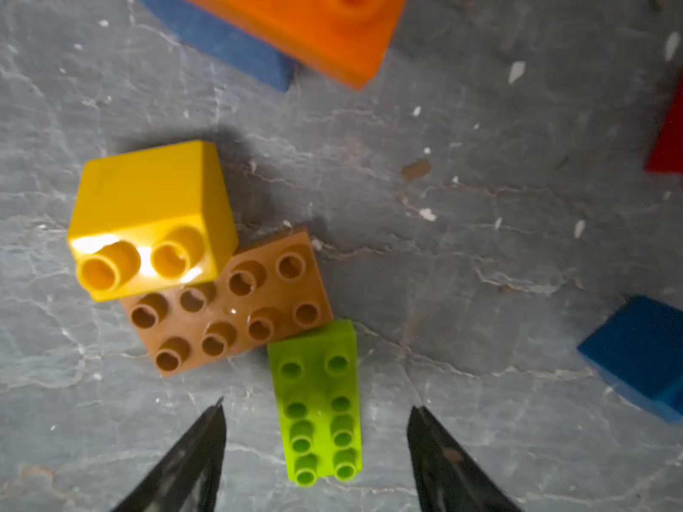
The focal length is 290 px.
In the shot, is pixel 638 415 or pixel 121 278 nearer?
pixel 121 278

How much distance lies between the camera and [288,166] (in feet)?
0.30

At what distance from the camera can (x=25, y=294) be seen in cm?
9.1

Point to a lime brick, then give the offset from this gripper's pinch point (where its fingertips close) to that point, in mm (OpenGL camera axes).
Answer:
[319,398], offset (-2, 2, -10)

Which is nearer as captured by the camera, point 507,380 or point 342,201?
point 342,201

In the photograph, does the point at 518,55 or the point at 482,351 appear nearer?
the point at 518,55

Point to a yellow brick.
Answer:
(149, 213)

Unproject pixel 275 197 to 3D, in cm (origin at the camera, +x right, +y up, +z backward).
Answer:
(-2.2, 1.8, -9.3)

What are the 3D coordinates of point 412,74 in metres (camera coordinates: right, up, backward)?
(0.021, 0.051, -0.089)

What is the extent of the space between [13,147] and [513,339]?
7.30 inches

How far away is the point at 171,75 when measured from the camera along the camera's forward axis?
79 millimetres

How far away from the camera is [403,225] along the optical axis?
4.05 inches

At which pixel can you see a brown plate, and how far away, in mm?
(229,306), 90 mm

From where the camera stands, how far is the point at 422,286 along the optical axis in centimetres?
11.1

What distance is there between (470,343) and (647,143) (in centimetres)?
8.8

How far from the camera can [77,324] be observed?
0.10 meters

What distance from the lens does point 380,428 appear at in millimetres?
129

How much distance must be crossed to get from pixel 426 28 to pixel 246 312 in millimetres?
96

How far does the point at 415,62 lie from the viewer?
0.288 feet

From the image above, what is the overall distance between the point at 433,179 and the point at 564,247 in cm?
5.9
